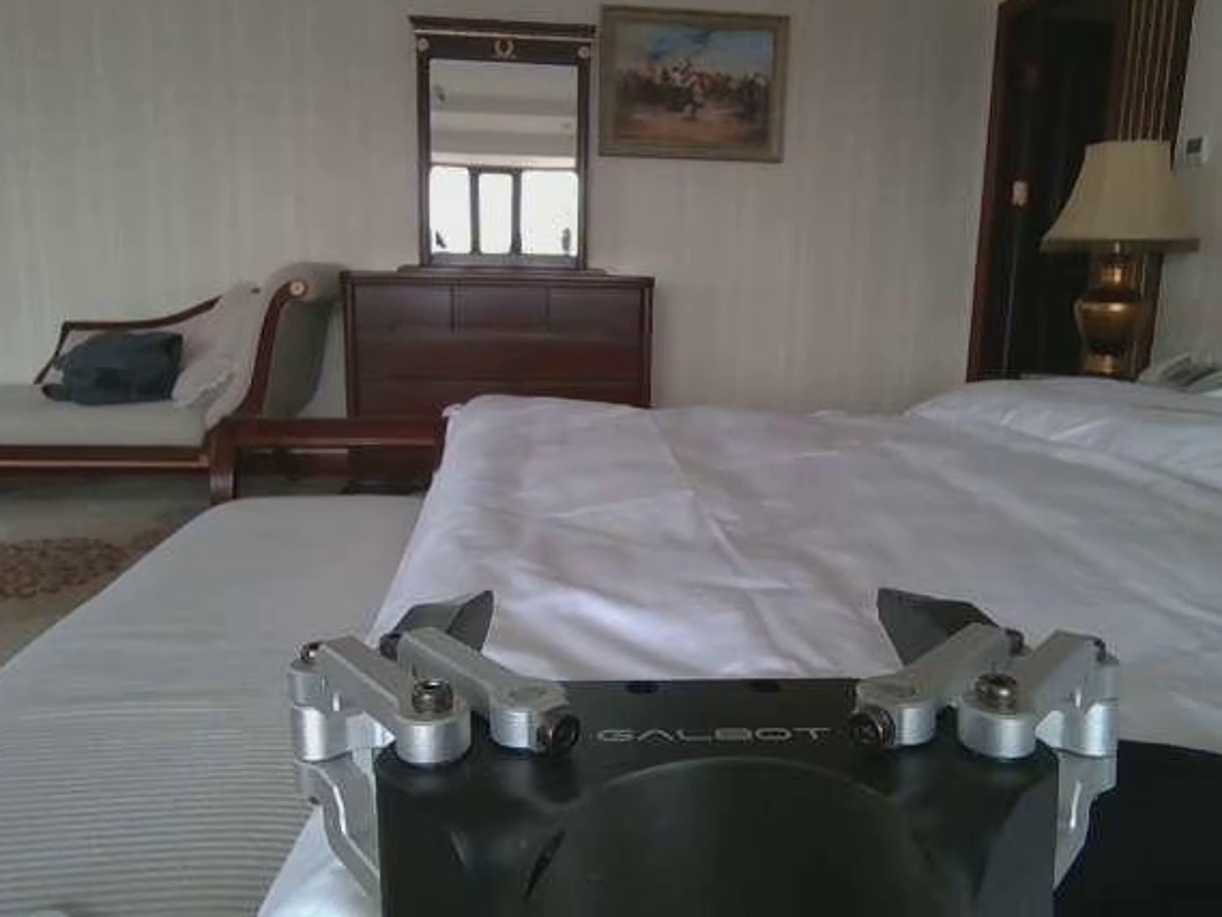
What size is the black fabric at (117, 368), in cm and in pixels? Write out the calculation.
Actual size: about 39.7 cm
Endpoints: (59, 368), (179, 368)
Size in the image = 179 - 59 = 120 px
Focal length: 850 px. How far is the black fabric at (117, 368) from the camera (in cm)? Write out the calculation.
Depth = focal length * actual size / size in the image = 850 * 39.7 / 120 = 281.2 cm
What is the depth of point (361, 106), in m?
3.40
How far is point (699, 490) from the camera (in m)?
1.04
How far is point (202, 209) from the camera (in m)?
3.38
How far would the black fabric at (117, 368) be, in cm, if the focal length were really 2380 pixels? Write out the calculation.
Depth = focal length * actual size / size in the image = 2380 * 39.7 / 120 = 787.4 cm
